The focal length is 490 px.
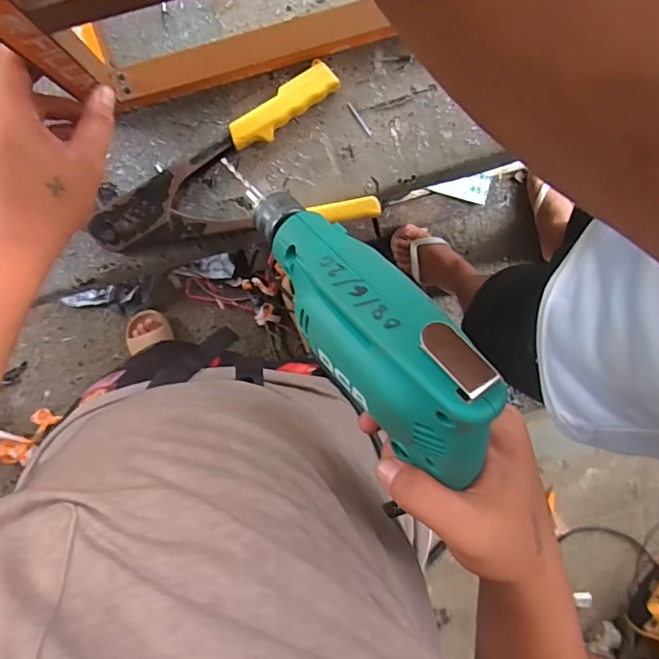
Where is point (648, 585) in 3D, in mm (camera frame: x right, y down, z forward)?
(719, 577, 1104)

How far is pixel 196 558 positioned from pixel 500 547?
0.146 m

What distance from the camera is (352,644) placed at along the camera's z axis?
0.205 m

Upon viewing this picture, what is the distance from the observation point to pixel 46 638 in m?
0.169

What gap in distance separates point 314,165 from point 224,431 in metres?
0.264

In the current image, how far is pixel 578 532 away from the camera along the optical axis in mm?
1123

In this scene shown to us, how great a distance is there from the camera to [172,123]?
431mm

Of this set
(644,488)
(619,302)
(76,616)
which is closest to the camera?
(76,616)

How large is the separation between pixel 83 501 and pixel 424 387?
165 mm

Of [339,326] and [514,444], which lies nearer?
[339,326]

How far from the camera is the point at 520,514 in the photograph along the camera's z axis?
0.254 m

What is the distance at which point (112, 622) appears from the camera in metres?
0.182

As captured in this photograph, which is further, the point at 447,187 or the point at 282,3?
the point at 447,187

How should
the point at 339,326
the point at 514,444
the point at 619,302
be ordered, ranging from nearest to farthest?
the point at 339,326, the point at 514,444, the point at 619,302

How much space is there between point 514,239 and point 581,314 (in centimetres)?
82.7

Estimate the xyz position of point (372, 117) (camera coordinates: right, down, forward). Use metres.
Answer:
(0.039, -0.191, 0.441)

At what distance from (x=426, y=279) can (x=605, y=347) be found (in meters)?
0.782

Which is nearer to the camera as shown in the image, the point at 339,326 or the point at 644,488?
the point at 339,326

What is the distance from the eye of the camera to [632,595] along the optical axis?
1.129 m

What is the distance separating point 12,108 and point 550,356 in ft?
1.728

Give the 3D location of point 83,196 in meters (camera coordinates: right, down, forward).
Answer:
(-0.173, -0.093, 0.345)

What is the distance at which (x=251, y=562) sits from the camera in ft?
0.699

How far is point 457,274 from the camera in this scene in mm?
1180
